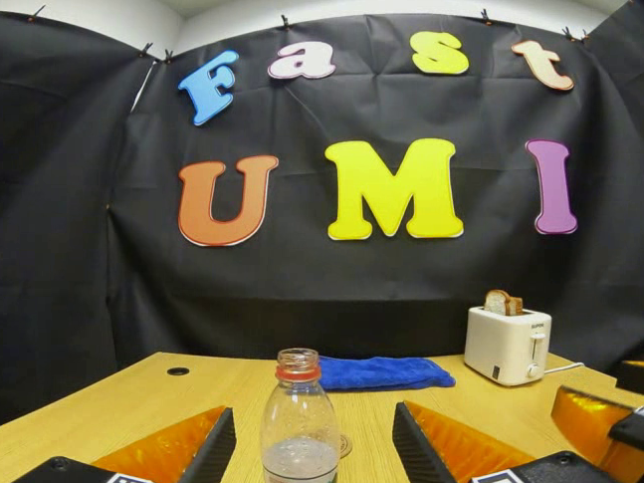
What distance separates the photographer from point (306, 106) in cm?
84.2

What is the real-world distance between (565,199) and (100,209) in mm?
1388

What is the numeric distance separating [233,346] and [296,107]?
780 mm

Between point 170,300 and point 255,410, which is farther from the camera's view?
point 170,300

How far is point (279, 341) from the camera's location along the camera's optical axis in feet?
2.515

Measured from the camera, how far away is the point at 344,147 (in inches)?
31.96

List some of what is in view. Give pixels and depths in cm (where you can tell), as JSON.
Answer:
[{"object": "coaster", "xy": [344, 445]}, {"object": "wooden table", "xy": [122, 412], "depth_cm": 36.6}, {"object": "capless water bottle", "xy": [301, 447]}]

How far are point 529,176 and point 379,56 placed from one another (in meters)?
0.617

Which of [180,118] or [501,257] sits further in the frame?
[180,118]

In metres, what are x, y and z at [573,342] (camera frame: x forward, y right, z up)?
(0.629, 0.696, -0.282)

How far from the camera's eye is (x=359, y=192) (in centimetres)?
78.9

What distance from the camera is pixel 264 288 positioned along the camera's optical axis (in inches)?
30.51

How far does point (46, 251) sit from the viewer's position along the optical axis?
24.67 inches

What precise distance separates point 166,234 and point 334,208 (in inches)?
18.85

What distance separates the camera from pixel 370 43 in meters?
0.872

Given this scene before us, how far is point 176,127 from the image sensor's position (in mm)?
906

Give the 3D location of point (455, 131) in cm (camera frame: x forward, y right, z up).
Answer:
(79.6, 37.0, 36.0)
